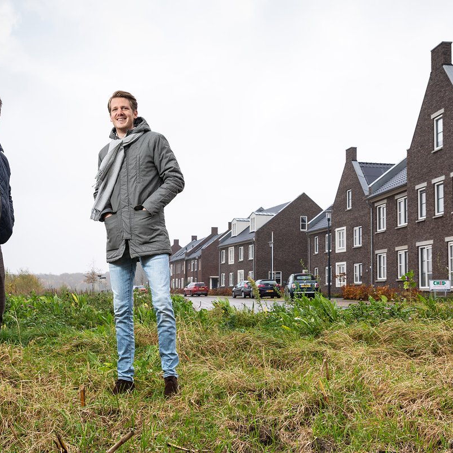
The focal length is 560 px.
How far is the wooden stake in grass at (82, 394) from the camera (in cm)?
344.9
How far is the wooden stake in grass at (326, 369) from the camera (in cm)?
425.2
